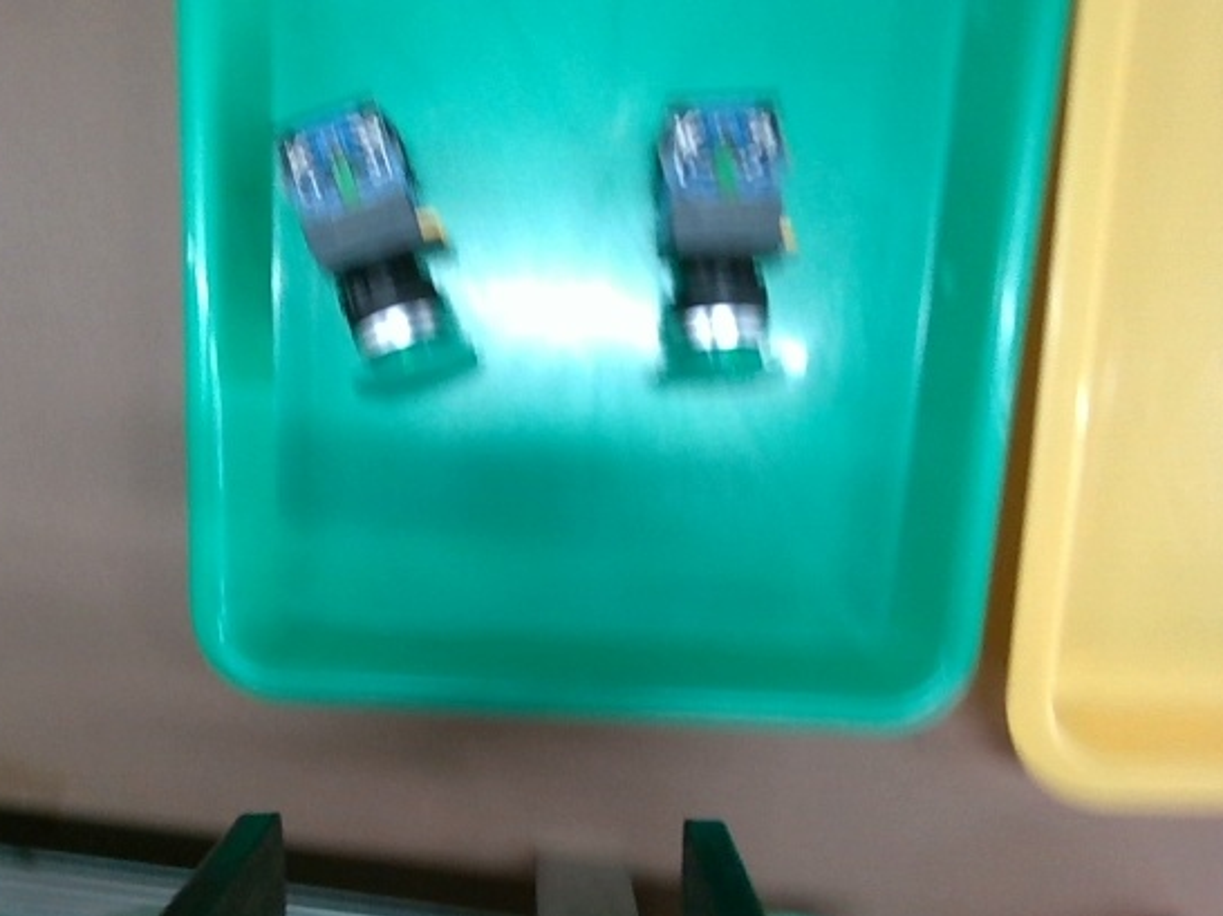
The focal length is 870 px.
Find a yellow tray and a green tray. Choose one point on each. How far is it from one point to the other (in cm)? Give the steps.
Yellow tray: at (1134, 632), depth ≈ 29.6 cm
Green tray: at (563, 531), depth ≈ 29.2 cm
Gap across the image ≈ 20.0 cm
Depth gap = 29.6 - 29.2 = 0.4 cm
Total distance = √(gap across the image² + depth gap²) = √(20.0² + 0.4²) = 20.0 cm
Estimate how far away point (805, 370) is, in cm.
28.3
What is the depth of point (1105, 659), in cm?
29.7
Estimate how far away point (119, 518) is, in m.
0.29
